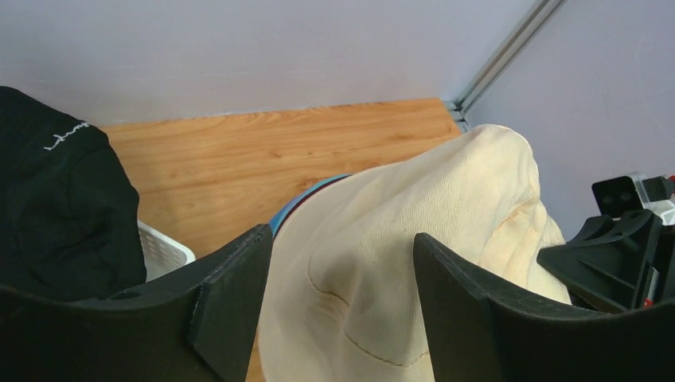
Suppose this picture is shown in an ordinary, unmirrored preview. Does the black hat at (71, 252) appear on the right or left side of the beige hat at (376, 350)?
Answer:
Left
Using a heat-style depth colormap where near is light and far is dark, would the black hat at (71, 252) or the beige hat at (376, 350) be the lighter patch? Answer the beige hat at (376, 350) or the black hat at (71, 252).
Answer:
The beige hat
In a horizontally mirrored copy of this shot, the beige hat at (376, 350) sits on which side of the black hat at (71, 252), left or right?
Answer:
Left
